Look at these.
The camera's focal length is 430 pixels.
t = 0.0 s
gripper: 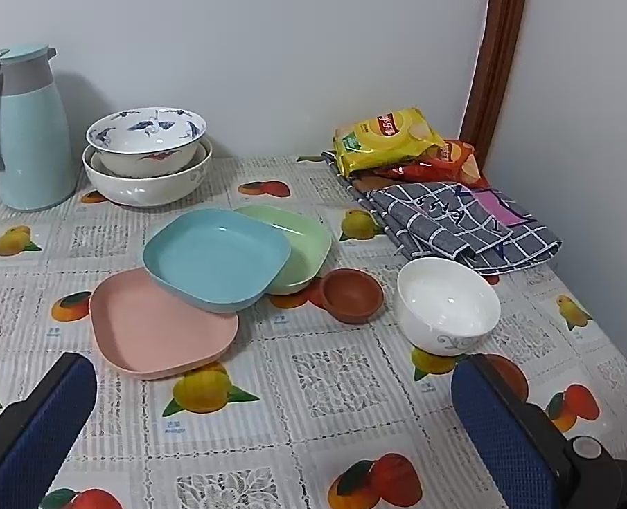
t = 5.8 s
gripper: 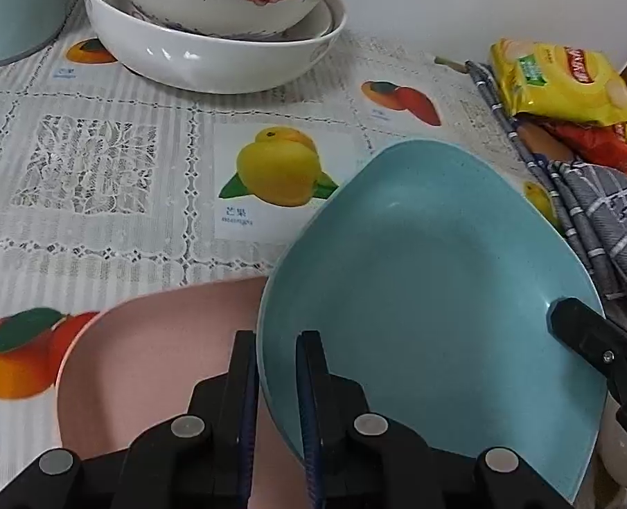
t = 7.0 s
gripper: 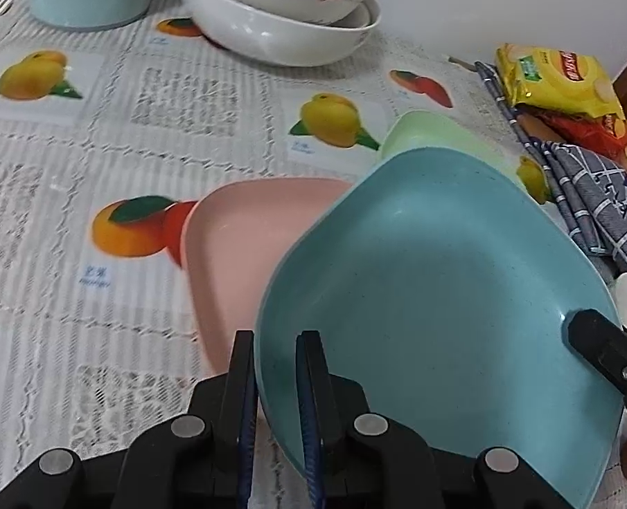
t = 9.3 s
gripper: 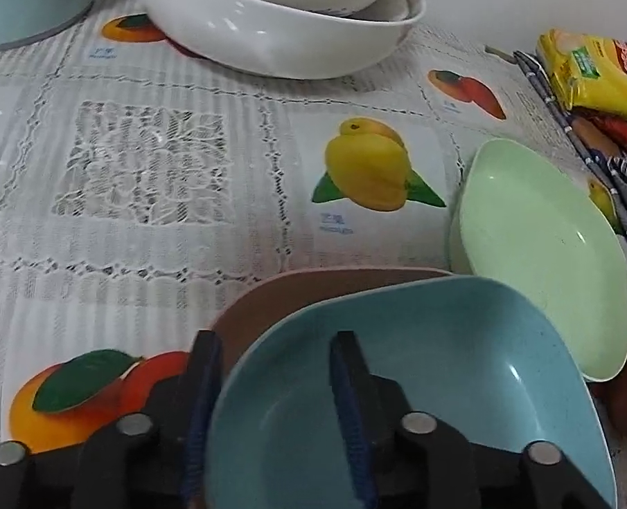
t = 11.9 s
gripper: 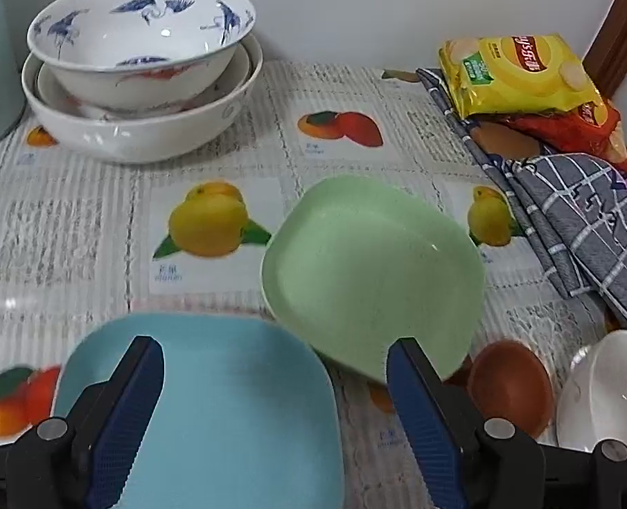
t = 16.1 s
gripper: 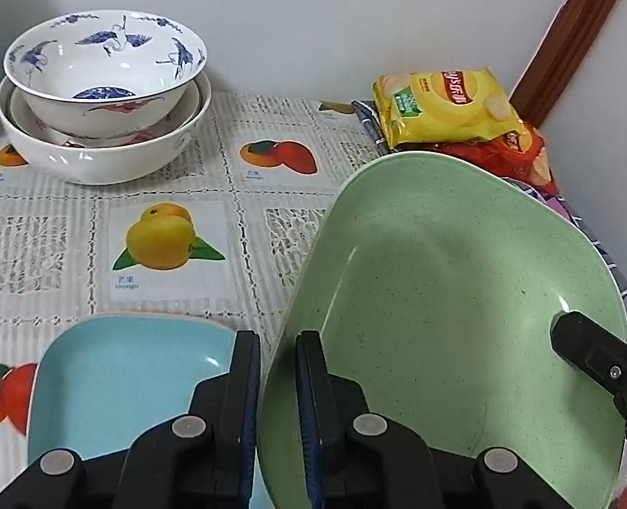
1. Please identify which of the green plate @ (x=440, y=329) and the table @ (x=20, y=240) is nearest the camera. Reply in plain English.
It looks like the green plate is nearer.
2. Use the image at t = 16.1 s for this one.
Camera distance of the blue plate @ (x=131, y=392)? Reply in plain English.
Its depth is about 9.3 inches.
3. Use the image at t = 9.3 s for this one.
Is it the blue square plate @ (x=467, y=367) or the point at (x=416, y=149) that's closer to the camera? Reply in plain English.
The blue square plate @ (x=467, y=367) is closest.
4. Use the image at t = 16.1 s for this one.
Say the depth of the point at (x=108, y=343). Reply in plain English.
9.5 inches or so.
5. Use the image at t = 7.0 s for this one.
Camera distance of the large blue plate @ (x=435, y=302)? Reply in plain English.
It's about 6.1 inches away.
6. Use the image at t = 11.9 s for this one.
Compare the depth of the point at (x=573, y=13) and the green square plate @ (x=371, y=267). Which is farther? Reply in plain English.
My answer is the point at (x=573, y=13).
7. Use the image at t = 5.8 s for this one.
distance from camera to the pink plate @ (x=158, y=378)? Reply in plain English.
6.6 inches, roughly.
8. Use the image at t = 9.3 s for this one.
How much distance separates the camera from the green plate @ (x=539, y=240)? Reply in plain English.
10.1 inches.
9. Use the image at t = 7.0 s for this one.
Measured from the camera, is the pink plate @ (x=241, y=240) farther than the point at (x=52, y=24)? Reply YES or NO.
NO.
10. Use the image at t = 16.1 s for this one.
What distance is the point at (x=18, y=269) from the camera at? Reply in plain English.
Depth: 10.2 inches.
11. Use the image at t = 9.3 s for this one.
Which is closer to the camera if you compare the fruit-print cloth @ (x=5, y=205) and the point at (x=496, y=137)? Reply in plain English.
Going with the fruit-print cloth @ (x=5, y=205).
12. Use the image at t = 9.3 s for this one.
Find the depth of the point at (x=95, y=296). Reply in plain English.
5.7 inches from the camera.
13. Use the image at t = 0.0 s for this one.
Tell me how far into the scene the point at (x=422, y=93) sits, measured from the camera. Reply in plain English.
I'd estimate 31.9 inches.
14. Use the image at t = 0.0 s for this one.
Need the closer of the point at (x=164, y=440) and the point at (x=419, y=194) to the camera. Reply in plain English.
The point at (x=164, y=440) sits closer.
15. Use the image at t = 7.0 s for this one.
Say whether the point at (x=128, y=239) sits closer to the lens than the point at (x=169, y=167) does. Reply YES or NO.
YES.
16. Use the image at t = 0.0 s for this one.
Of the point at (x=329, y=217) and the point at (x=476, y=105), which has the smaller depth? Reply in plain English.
The point at (x=329, y=217), by the look of it.
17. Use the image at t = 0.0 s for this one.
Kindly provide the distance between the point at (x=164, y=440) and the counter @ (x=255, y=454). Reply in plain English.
I'd say 3.0 inches.
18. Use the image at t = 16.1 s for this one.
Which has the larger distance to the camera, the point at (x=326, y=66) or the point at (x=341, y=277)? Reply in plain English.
Probably the point at (x=326, y=66).
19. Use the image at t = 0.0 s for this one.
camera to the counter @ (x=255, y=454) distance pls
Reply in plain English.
12.8 inches.
